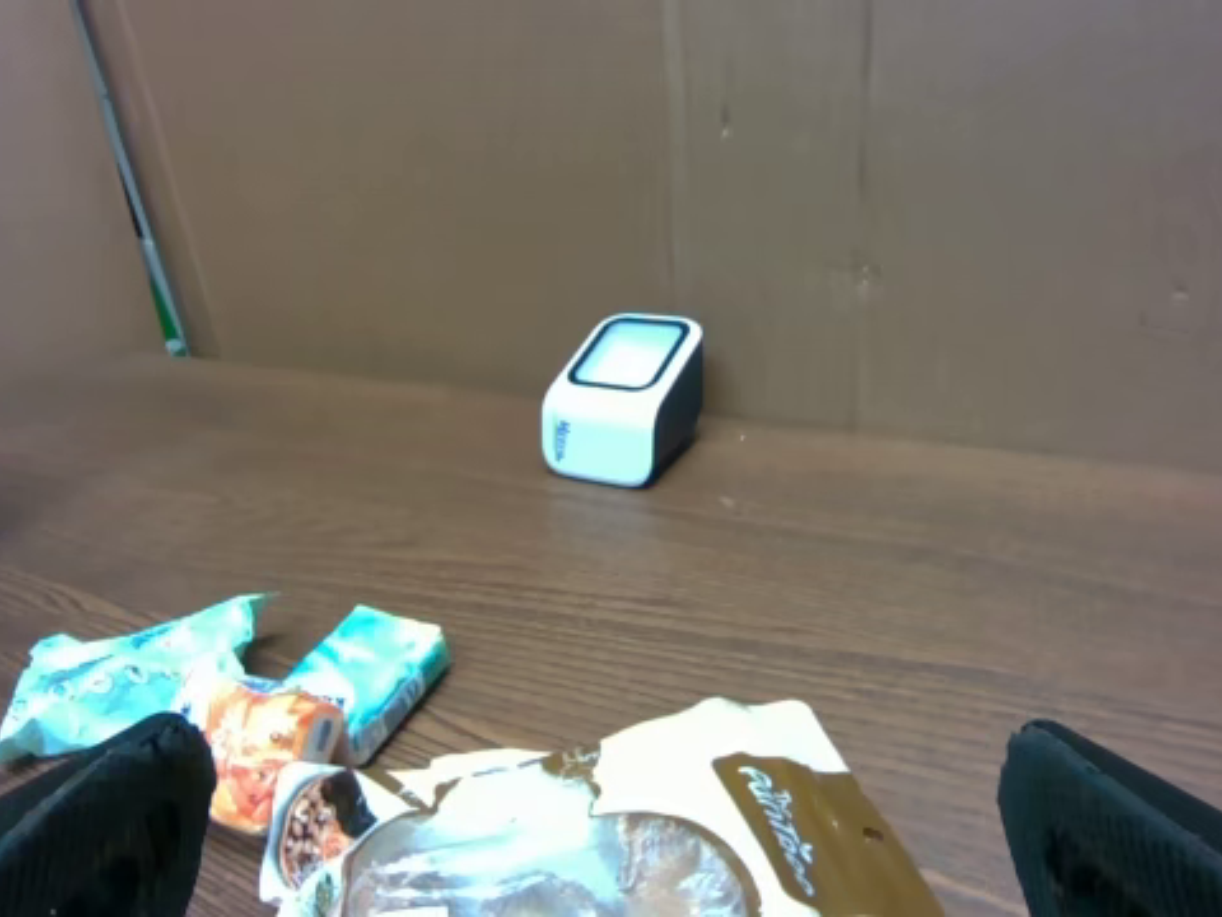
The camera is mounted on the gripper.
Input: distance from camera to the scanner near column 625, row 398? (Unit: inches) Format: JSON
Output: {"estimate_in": 22.2}
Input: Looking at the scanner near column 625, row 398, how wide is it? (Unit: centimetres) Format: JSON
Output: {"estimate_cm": 12.0}
